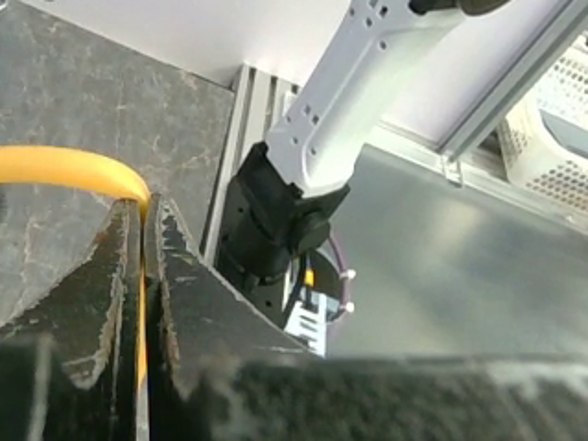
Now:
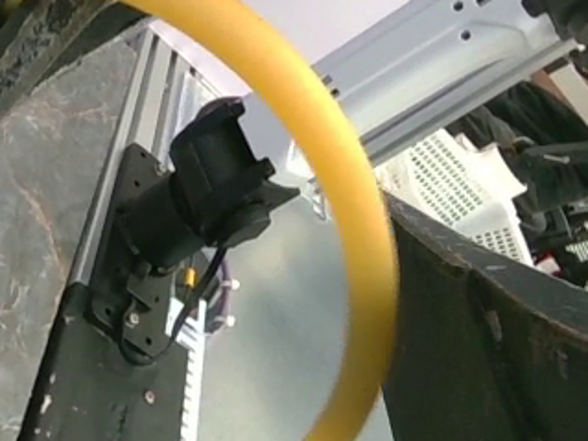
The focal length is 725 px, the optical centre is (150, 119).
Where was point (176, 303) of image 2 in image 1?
[292, 302]
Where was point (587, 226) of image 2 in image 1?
out of view
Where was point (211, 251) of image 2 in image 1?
[327, 249]
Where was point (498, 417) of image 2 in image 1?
on the gripper
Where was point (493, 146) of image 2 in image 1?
out of view
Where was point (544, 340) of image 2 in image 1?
on the gripper
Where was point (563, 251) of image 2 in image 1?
out of view
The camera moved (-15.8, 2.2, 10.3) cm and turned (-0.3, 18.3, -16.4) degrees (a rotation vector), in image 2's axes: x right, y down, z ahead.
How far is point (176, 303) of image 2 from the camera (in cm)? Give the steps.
Match in image 1: (292, 302)
Lens distortion: small
With the camera's turn undone = (292, 302) rotated by (0.3, -18.3, 16.4) degrees = (4, 298)
Shift in x = 4 - 176 = -172 px
Pixels from centre = 4 - 150 = -146 px
Depth = (focal length * move right - pixels from centre * move ahead) / shift = (725 * (-15.8) - (-146) * 10.3) / (-172) = (-11455 - (-1503.8)) / (-172) = -9951.2 / (-172) = 57.9 cm
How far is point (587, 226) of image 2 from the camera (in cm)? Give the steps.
Match in image 1: out of view, so can't triangulate
Depth by eye ~ 329.6 cm
